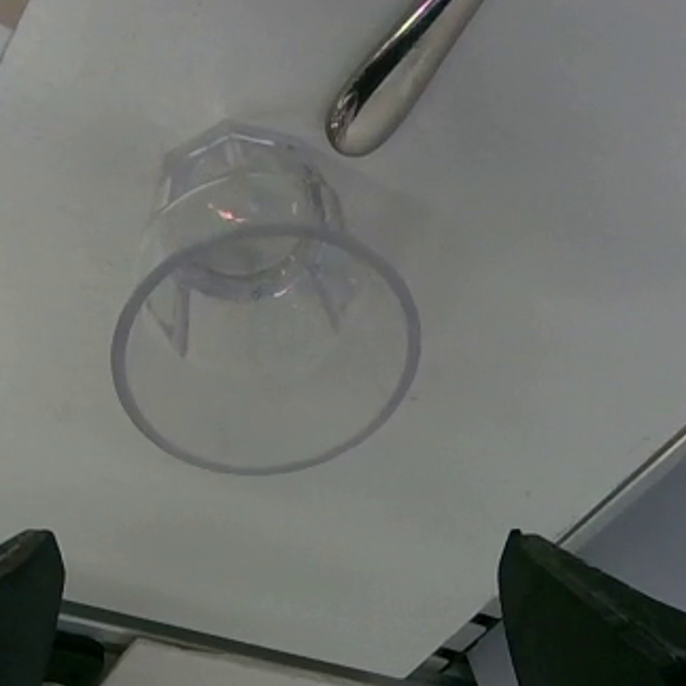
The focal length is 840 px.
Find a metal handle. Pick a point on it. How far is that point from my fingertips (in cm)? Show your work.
Where the fingertips would meet: pixel (275, 545), depth: about 14.9 cm
Metal handle: pixel (423, 52), depth: about 20.1 cm
Ahead = object depth - fingertip depth = 20.1 - 14.9 = 5.2 cm
Right of the fingertips: about 3.6 cm
Down from the fingertips: about -11.1 cm
Straight-line distance = sqrt(ahead^2 + right^2 + down^2) = sqrt(5.2^2 + 3.6^2 + (-11.1)^2) = 12.8 cm
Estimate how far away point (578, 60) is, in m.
0.208
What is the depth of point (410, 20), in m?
0.196
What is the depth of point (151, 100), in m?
0.201
